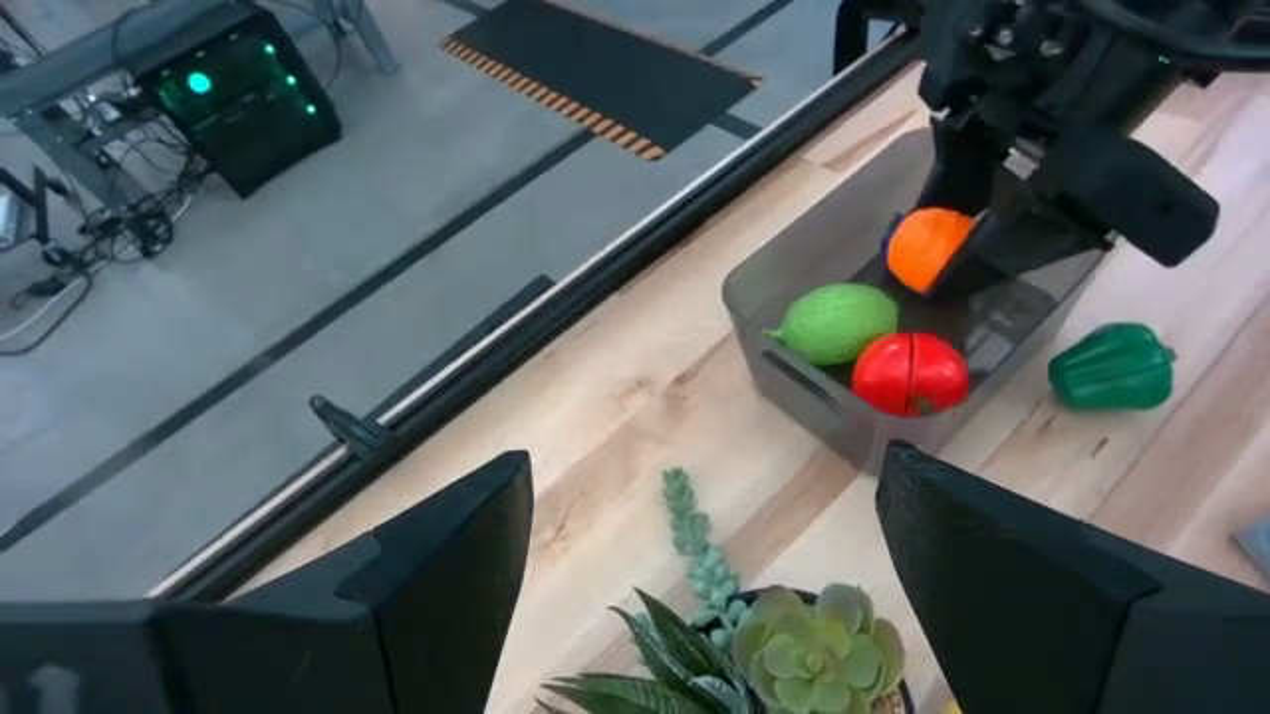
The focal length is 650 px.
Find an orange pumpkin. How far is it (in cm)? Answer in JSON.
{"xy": [933, 231], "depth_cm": 36.4}
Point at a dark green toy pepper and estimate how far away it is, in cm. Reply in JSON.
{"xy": [1114, 369], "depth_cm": 33.4}
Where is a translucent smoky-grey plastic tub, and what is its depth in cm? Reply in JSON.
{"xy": [822, 250], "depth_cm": 41.2}
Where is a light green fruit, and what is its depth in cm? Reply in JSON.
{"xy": [840, 316], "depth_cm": 38.3}
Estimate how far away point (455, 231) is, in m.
2.020
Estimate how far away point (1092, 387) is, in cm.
34.0
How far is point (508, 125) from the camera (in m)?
2.328
